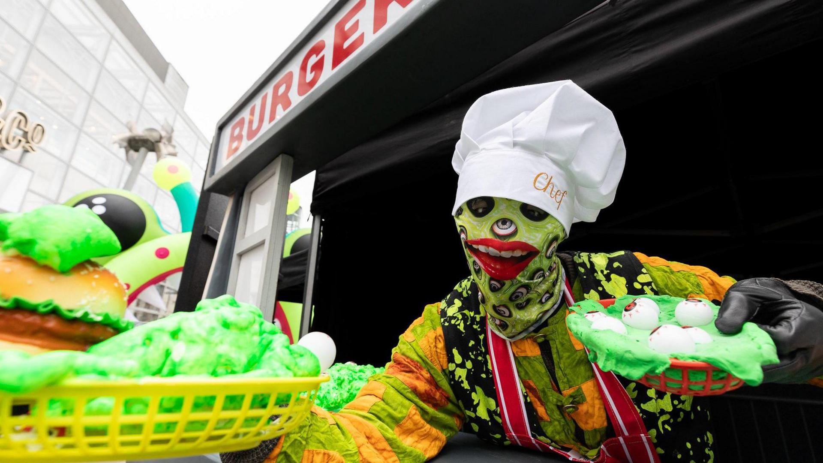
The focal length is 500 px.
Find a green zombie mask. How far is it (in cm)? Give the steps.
Position in the image: (512, 260)
Edges: (492, 198), (530, 329)
Size in the image = sqrt((530 - 492)^2 + (329 - 198)^2) = 136 px
True size: about 23.0 cm
Depth = focal length * true size / size in the image = 500 * 23.0 / 136 = 84.6 cm
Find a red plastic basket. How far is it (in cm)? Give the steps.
Position in the image: (689, 377)
Edges: (598, 301), (733, 389)
Size in the image = sqrt((733 - 598)^2 + (389 - 301)^2) = 161 px
True size: about 17.1 cm
Depth = focal length * true size / size in the image = 500 * 17.1 / 161 = 53.1 cm
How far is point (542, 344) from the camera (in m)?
0.877
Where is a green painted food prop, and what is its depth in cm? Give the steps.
Position in the image: (653, 362)
Edges: (569, 329), (777, 357)
Size in the image = sqrt((777 - 569)^2 + (357 - 329)^2) = 210 px
True size: about 22.9 cm
Depth = focal length * true size / size in the image = 500 * 22.9 / 210 = 54.5 cm
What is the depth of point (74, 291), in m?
0.479
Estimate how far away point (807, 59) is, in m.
1.246
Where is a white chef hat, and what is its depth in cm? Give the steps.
Position in the image: (541, 150)
Edges: (460, 140), (625, 161)
Size in the image = sqrt((625 - 460)^2 + (161 - 140)^2) = 166 px
True size: about 28.5 cm
Depth = focal length * true size / size in the image = 500 * 28.5 / 166 = 85.8 cm
